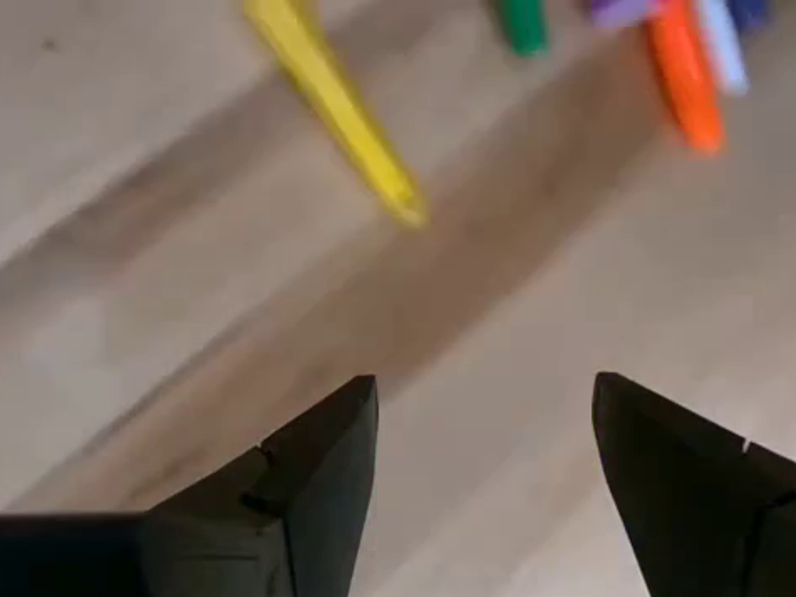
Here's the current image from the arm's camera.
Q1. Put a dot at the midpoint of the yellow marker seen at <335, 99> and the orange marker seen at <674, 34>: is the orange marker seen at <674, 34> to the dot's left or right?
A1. right

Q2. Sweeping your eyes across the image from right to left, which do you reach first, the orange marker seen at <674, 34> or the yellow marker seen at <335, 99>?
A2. the orange marker

